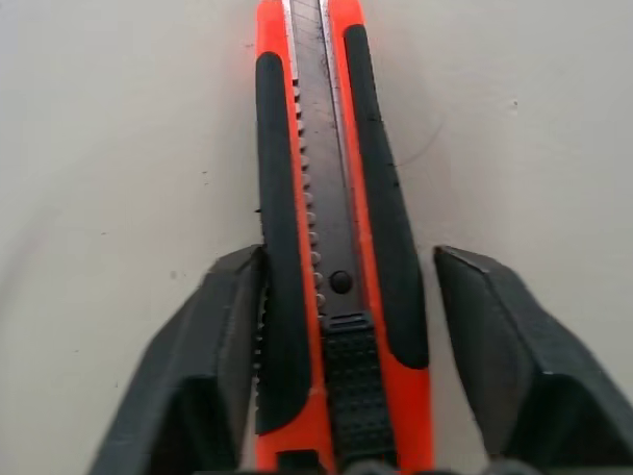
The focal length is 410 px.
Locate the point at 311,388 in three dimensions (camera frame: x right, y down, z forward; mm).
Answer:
(-1, 31, 84)

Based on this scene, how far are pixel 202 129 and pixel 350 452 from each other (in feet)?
0.28

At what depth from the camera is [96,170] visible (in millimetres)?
112

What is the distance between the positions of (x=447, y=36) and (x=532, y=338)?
0.10 m

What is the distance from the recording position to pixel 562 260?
0.11 metres

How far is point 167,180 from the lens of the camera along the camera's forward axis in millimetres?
109

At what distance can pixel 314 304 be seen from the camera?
0.290 feet

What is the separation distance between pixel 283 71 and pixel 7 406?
10.7cm

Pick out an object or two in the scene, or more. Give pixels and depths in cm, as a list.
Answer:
- orange-black utility knife (334, 248): 9.5 cm

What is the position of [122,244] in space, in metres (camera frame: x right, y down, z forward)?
(-0.051, 0.002, 0.107)

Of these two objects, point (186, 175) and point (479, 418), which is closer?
point (479, 418)

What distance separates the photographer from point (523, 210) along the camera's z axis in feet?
0.36

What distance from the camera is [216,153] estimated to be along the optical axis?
0.11 m

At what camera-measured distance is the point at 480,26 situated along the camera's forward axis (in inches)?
4.88

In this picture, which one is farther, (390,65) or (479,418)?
(390,65)

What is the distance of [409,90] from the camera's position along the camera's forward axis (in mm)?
117

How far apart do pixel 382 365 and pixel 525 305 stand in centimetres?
3.0
